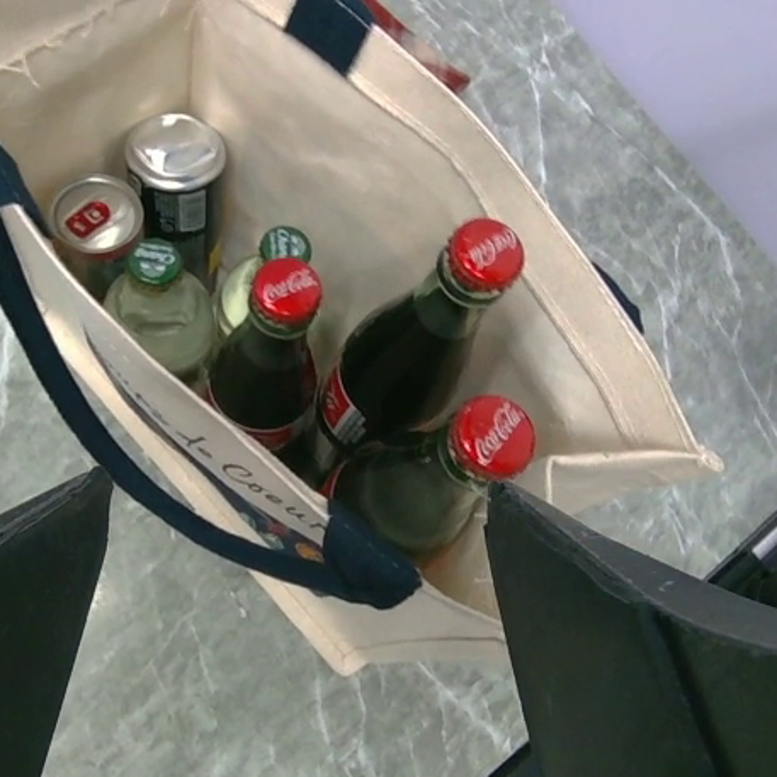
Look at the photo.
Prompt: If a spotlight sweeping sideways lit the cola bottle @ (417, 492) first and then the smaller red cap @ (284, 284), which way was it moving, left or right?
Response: left

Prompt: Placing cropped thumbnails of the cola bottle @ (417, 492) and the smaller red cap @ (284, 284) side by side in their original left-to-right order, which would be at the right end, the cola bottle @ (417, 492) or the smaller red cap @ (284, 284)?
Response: the cola bottle

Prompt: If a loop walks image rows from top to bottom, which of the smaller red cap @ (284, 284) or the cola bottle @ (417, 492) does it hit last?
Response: the cola bottle

